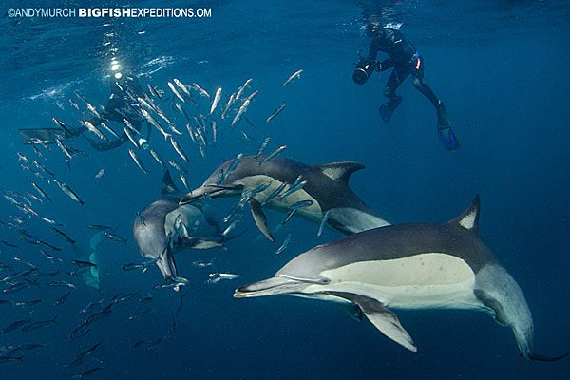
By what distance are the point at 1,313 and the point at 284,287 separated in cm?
1673

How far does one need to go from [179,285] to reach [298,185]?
84.5 inches

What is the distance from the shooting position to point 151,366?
11.0 meters

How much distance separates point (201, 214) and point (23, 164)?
376 cm

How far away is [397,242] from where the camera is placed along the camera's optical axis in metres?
3.68

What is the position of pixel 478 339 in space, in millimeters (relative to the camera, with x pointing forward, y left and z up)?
(9930, -4989, -3861)

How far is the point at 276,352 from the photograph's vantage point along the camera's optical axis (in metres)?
10.5

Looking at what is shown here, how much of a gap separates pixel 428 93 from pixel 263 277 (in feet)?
28.7

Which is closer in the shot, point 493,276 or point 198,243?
point 493,276

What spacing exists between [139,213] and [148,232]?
2.16ft

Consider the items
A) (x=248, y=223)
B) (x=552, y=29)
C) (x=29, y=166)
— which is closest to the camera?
(x=29, y=166)

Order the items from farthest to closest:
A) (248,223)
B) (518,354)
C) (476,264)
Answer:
1. (248,223)
2. (518,354)
3. (476,264)

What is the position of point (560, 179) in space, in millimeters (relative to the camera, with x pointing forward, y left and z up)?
(21406, -15354, 608)

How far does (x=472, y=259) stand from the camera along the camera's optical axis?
4059mm

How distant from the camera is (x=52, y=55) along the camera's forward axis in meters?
18.7

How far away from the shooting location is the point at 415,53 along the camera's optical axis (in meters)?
14.3

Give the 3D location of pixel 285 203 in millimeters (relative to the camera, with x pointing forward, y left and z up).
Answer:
(5832, -7, -209)

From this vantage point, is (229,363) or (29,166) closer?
(29,166)

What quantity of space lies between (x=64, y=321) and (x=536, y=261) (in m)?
17.3

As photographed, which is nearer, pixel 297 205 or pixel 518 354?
pixel 297 205

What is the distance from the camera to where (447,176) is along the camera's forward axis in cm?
2484

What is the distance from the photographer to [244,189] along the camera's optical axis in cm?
571

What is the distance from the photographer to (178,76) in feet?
103
